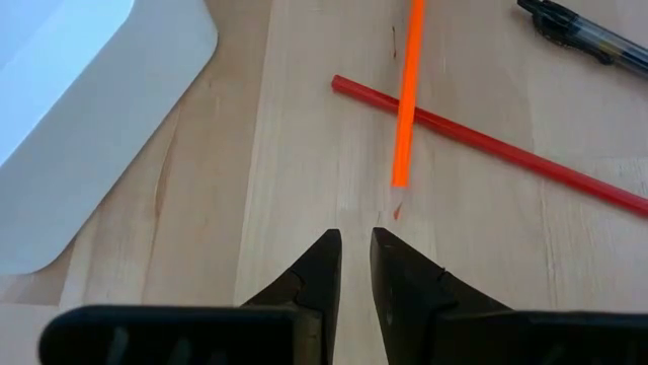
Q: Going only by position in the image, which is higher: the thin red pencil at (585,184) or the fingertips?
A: The thin red pencil at (585,184)
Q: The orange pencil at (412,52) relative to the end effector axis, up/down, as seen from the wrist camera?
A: Up by 2.5 inches
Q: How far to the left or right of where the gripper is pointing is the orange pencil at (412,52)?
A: Right by 1.3 inches
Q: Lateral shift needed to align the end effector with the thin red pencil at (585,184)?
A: Right by 4.2 inches
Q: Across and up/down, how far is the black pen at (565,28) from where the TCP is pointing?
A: Right by 4.3 inches / up by 2.9 inches
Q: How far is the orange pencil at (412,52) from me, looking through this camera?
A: Approx. 6.6 inches
